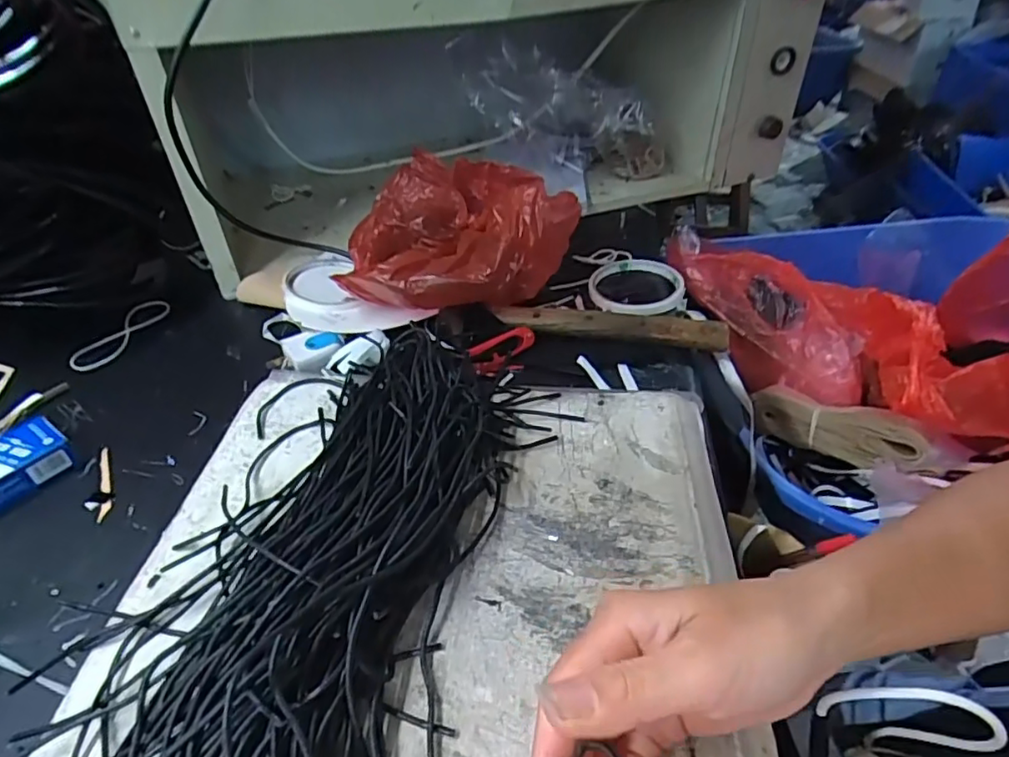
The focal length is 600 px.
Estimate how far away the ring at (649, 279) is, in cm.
55.9
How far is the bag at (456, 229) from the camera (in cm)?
54.0
